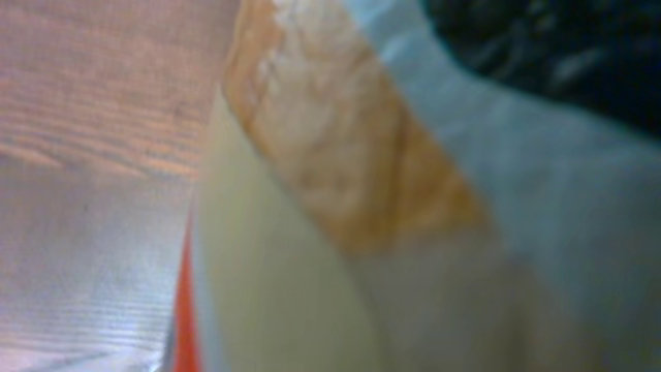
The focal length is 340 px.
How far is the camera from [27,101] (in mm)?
318

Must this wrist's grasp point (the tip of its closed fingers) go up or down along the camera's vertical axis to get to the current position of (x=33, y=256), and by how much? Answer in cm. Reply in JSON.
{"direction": "down", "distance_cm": 3.4}

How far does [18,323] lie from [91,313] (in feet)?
0.194

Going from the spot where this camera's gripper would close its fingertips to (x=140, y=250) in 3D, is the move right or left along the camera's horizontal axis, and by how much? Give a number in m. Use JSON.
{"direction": "left", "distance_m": 0.200}

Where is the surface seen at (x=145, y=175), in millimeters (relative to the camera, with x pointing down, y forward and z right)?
(-12, 347, -196)

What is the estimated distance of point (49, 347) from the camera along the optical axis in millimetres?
324

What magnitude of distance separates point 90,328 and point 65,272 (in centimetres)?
6.1

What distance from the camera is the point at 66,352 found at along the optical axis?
0.328 metres

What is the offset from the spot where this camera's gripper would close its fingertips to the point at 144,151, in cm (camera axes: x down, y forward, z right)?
(-7.0, 25.2, -19.6)

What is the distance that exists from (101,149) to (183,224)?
11.0 cm

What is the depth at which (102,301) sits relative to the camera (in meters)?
0.337

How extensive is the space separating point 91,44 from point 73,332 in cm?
28.7

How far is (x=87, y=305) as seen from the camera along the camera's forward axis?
0.333 m

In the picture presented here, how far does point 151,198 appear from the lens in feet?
1.145

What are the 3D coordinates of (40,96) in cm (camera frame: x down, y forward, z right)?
(-8.7, 32.1, -28.3)

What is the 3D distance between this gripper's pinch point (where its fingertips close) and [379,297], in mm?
46

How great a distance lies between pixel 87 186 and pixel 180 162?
0.090m

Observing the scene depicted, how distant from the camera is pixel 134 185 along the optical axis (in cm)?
34.5

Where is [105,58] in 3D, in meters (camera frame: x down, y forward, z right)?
(-0.130, 0.337, -0.231)

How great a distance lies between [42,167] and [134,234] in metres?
0.104

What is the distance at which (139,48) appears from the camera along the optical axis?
1.133 ft

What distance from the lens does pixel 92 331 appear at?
0.334 meters
